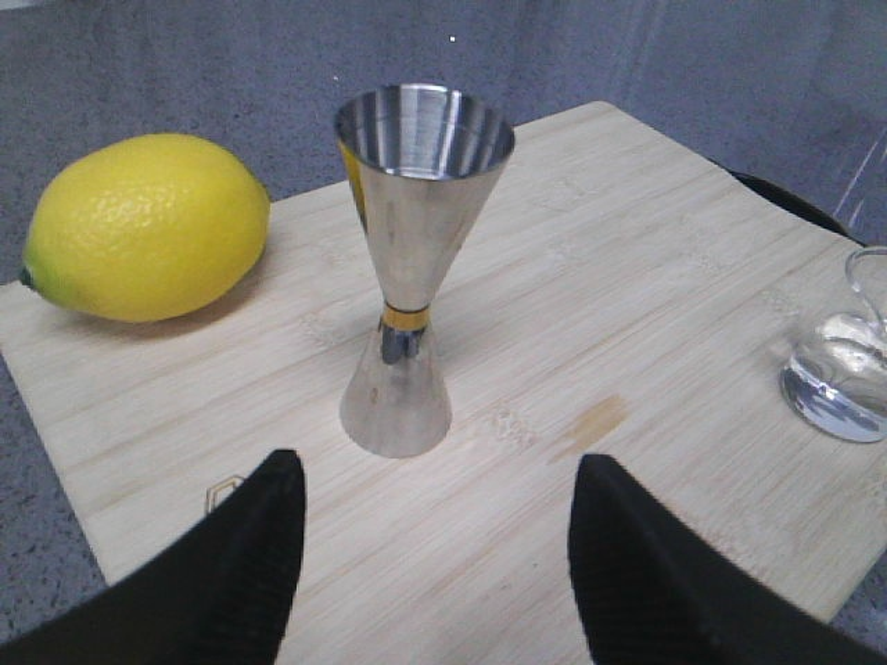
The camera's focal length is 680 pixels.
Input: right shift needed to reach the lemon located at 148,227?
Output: Nope.
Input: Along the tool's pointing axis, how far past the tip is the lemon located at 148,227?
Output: The along-axis distance from the fingertips to the lemon located at 148,227 works out to 13 centimeters.
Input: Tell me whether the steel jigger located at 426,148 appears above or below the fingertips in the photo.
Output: In the photo, the steel jigger located at 426,148 is above the fingertips.
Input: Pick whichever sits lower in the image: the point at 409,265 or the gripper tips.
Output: In the image, the gripper tips appear lower than the point at 409,265.
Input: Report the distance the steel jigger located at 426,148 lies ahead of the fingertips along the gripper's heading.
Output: The steel jigger located at 426,148 lies ahead of the gripper tips, along the gripper axis, by 10 centimeters.
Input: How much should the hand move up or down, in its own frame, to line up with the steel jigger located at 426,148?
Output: For the arm to point straight at the steel jigger located at 426,148, its up/down shift in the gripper's frame is 5 centimeters up.
